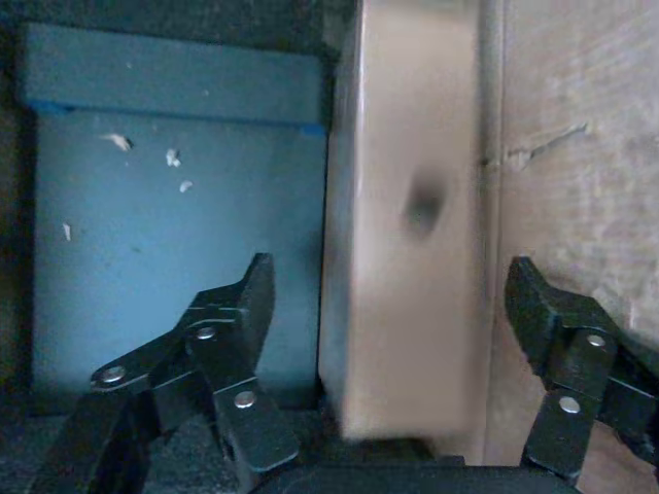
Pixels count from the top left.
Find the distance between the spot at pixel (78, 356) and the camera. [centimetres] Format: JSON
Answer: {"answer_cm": 27.9}
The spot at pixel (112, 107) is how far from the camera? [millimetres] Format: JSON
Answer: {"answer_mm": 257}
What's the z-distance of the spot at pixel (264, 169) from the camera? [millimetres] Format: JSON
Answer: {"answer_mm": 281}
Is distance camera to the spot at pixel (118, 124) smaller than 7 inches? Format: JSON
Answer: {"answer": false}
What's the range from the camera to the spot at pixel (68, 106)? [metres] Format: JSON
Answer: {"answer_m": 0.255}
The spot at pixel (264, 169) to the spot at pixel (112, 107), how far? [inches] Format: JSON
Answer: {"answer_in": 3.5}
